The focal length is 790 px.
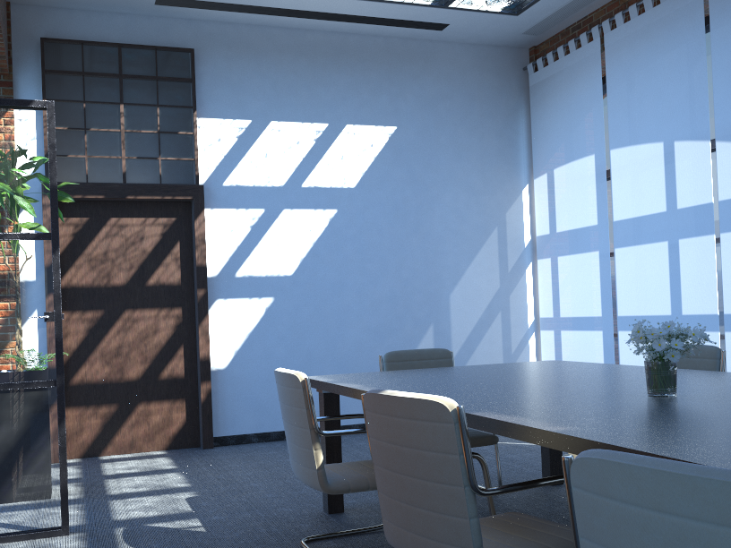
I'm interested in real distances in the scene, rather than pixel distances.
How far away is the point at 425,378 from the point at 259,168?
153 inches

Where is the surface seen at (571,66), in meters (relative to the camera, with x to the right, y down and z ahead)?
(2.02, -2.04, 7.93)

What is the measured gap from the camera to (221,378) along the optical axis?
7381mm

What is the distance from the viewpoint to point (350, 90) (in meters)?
8.02

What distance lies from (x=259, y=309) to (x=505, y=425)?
5206mm

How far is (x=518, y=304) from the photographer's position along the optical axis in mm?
8541

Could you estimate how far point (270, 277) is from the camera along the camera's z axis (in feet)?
25.0

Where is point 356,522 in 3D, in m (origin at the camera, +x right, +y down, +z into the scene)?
(-0.05, 1.41, 4.45)

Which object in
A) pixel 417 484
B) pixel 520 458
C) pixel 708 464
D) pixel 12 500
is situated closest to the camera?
pixel 708 464

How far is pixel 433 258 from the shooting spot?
822cm

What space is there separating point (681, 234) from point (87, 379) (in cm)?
524

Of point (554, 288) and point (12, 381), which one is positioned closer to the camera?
point (12, 381)

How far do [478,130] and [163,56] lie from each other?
10.8 feet

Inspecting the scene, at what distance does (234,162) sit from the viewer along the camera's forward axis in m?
7.56

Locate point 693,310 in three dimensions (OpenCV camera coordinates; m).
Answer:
(2.64, 0.29, 6.42)

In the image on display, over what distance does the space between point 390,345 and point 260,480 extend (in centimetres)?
262

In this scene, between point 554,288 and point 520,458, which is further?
point 554,288

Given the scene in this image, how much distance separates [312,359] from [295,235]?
1214mm

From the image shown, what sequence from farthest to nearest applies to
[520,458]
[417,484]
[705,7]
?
[705,7], [520,458], [417,484]

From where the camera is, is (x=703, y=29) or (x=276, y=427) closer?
(x=703, y=29)

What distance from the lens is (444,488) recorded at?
2.37 metres

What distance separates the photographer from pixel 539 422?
2.52 meters

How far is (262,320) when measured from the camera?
24.8 ft
